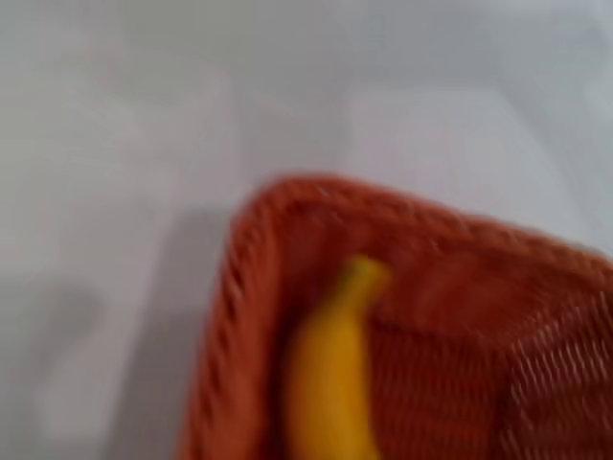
Q1. Compute the depth of the point at (459, 35) in camera coordinates. Tell me briefly.
A1. Estimated at 0.371 metres.

Q2. which is nearer, the point at (31, 245) or the point at (344, 16)
Tell me briefly.
A2. The point at (31, 245).

Q3. Identify the one closer to the camera: the point at (288, 75) or the point at (39, 319). Tell me briefly.
A3. The point at (39, 319).

